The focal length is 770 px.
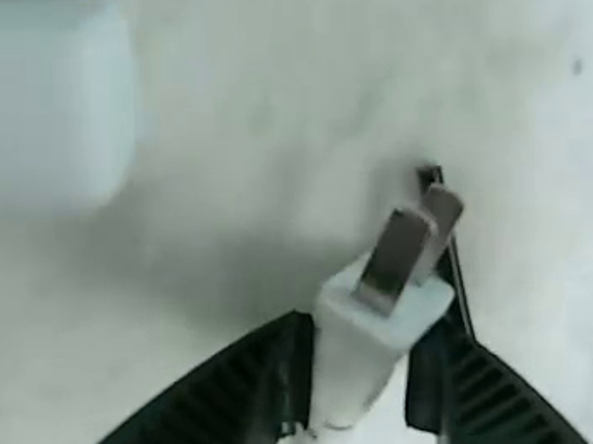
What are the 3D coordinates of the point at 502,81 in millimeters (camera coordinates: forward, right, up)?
(123, 33, 23)

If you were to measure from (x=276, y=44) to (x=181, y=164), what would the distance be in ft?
0.078

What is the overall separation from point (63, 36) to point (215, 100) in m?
0.024

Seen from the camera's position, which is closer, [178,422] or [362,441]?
[178,422]

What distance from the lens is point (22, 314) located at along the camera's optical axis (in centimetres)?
12.6

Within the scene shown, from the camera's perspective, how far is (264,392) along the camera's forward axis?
0.112 meters

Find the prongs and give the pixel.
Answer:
[409, 249]

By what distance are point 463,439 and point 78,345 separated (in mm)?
65

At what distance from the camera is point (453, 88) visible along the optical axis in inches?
4.83

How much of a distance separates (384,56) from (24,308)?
0.070 metres

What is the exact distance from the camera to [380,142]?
4.87 inches

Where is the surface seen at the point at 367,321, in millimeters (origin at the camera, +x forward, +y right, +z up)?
(115, 11, -15)

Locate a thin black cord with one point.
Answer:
[460, 299]

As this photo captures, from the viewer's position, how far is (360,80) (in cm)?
12.1

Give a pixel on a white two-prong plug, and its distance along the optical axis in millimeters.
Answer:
[370,319], 116 millimeters

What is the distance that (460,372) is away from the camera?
113 millimetres

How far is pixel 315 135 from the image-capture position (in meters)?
0.123

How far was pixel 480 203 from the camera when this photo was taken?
12.7 cm

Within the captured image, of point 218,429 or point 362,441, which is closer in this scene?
point 218,429
